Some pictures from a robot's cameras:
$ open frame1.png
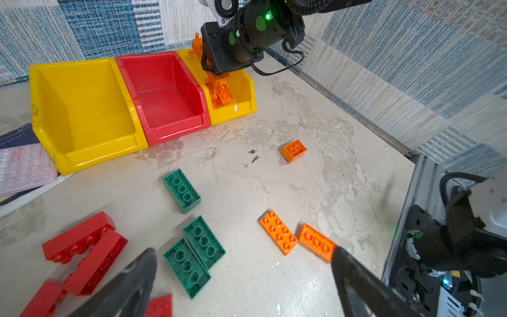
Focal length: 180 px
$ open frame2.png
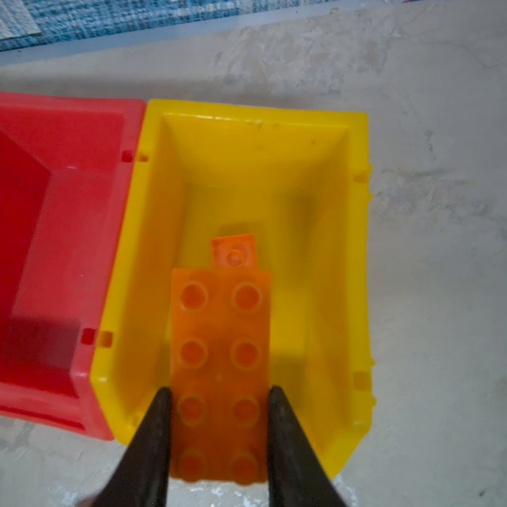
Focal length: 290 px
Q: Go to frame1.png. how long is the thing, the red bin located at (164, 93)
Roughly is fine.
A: About 0.18 meters
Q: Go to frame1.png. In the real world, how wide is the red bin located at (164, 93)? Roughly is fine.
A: About 0.12 meters
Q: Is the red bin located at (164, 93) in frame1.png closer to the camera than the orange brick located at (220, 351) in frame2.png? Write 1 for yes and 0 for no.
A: 0
